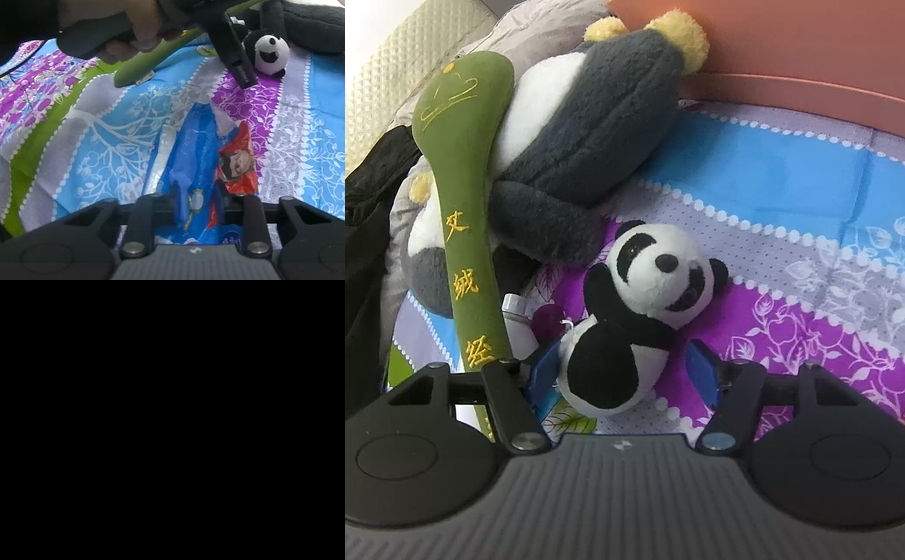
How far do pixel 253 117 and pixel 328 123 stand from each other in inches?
3.66

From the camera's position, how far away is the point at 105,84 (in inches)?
11.88

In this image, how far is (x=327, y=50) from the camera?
0.828 ft

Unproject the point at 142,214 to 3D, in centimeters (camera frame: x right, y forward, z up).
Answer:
(-1.2, 8.0, -2.9)

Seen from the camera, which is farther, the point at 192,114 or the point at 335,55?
the point at 335,55

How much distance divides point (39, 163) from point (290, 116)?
0.308 meters

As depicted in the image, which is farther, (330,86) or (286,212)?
(330,86)

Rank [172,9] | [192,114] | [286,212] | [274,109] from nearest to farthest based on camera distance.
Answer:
[286,212] < [172,9] < [192,114] < [274,109]

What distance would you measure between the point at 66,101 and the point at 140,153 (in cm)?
16.2

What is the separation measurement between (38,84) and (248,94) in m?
0.380

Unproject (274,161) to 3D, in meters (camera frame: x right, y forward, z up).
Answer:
(0.094, 0.181, -0.020)

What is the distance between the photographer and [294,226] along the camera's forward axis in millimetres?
61

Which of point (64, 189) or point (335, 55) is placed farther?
point (335, 55)

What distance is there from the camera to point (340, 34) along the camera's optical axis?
209 mm

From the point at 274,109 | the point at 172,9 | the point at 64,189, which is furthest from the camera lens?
the point at 274,109

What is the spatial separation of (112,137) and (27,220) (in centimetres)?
14.9

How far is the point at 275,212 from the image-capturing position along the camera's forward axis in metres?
0.086

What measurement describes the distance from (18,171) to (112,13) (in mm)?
232

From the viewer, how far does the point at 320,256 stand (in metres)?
0.043

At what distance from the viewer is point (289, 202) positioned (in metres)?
0.081

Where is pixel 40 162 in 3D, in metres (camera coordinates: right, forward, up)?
(-0.169, 0.232, -0.029)

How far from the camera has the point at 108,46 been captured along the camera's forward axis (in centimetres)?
14.8

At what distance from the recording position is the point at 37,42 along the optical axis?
0.554 metres
